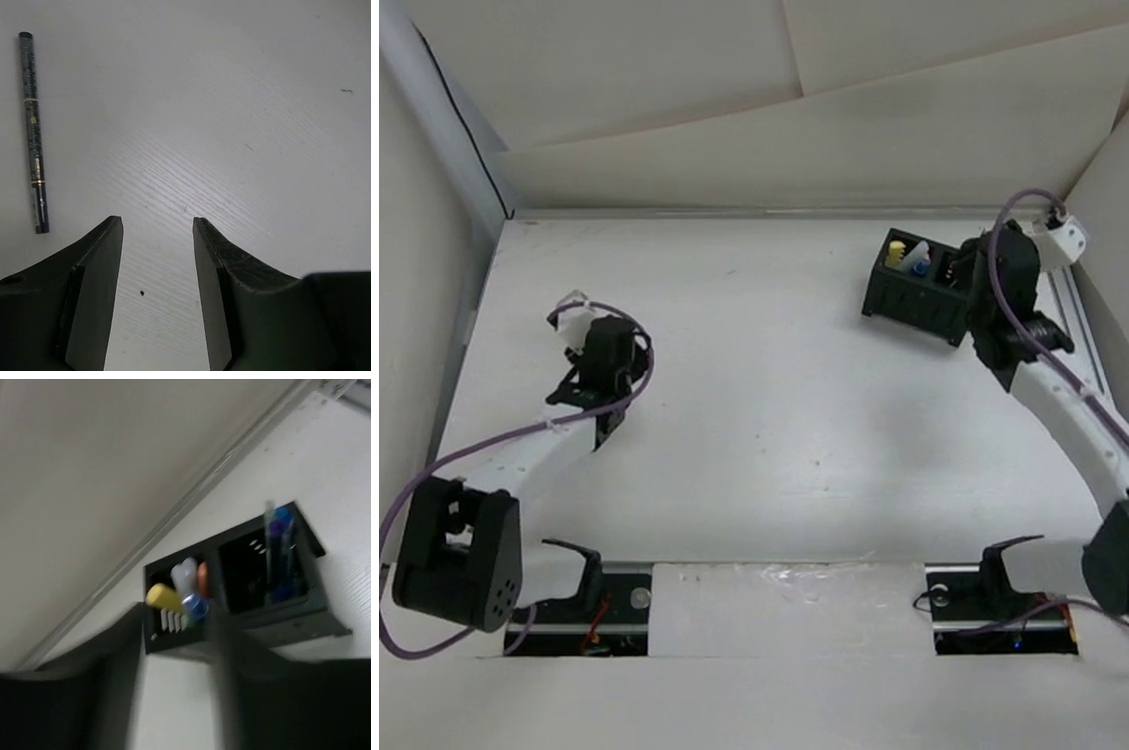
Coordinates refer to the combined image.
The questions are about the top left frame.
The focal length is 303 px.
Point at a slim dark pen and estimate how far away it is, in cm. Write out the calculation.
Location: (32, 131)
Edge pixels: (24, 31), (42, 232)
Size in pixels = √((42 − 24)² + (232 − 31)²) = 202 px
Physical size ≈ 14.3 cm
Distance from the camera = focal length × physical size ÷ size in pixels = 303 × 14.3 ÷ 202 = 21.5 cm
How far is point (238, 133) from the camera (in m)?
0.281
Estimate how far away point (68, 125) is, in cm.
22.5
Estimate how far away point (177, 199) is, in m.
0.254
